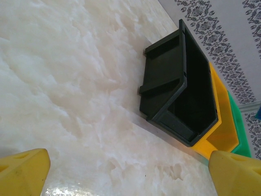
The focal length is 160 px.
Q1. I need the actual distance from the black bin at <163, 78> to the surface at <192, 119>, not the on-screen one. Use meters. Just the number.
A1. 0.111

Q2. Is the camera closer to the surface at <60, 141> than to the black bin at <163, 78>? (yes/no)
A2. yes

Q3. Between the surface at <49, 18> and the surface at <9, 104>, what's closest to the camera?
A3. surface at <9, 104>

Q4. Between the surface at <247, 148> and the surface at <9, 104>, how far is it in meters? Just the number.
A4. 0.510

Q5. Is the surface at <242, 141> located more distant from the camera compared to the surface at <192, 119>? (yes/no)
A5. yes

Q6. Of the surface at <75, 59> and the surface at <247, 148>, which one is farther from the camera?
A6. surface at <247, 148>

